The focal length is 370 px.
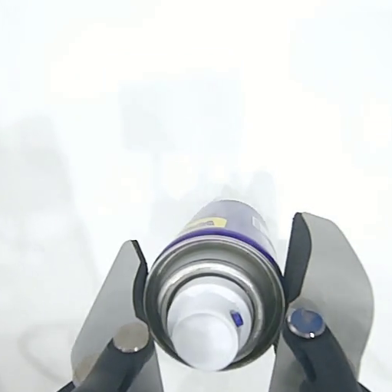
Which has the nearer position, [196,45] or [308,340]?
[308,340]

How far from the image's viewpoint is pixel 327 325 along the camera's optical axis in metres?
0.082

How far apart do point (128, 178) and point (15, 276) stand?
0.097 meters

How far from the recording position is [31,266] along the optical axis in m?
0.235

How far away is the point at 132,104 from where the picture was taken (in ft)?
0.698

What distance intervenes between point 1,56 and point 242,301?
20.8cm

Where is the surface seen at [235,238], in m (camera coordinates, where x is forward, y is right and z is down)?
(0.095, 0.010, 0.012)

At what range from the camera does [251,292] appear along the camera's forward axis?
93 mm

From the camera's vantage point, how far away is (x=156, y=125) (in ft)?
0.693

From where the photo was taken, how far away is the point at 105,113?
8.50 inches

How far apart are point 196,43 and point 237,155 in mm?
63

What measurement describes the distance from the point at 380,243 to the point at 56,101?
0.198 metres

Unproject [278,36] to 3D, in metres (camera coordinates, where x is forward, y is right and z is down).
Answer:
(0.195, 0.042, -0.082)

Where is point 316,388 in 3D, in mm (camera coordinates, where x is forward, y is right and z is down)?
(69, 23, 39)

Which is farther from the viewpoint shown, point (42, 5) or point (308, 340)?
point (42, 5)

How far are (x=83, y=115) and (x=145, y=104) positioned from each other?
3.7 centimetres

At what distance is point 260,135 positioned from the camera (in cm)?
20.2

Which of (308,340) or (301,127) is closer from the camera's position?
(308,340)

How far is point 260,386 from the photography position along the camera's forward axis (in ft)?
0.714

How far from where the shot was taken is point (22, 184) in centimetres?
23.0

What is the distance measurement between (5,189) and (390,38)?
0.759ft
